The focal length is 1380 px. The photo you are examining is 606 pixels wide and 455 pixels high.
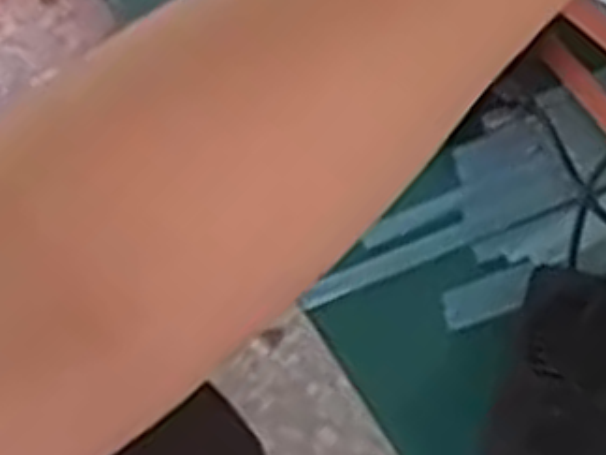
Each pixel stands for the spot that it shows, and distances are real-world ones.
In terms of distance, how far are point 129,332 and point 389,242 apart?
0.22 metres

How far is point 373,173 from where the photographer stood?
1.198ft

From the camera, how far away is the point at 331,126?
0.35 meters

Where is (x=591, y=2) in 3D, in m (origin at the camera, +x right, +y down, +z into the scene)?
(0.114, -0.089, 0.532)

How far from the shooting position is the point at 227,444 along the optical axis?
73.6 centimetres

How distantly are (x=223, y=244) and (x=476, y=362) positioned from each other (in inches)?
7.78

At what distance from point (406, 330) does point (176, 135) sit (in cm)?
21.4

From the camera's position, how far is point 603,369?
1.454 ft

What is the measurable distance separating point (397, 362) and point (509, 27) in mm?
172

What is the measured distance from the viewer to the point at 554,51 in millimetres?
549

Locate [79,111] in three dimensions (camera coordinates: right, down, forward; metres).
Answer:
(-0.049, -0.026, 0.319)

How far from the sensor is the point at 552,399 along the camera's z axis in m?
0.45

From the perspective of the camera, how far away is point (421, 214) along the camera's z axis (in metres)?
0.54

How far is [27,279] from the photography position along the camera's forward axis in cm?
31.8

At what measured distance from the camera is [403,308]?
1.718 ft

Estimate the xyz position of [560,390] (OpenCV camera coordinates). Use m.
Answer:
(0.084, 0.053, 0.444)
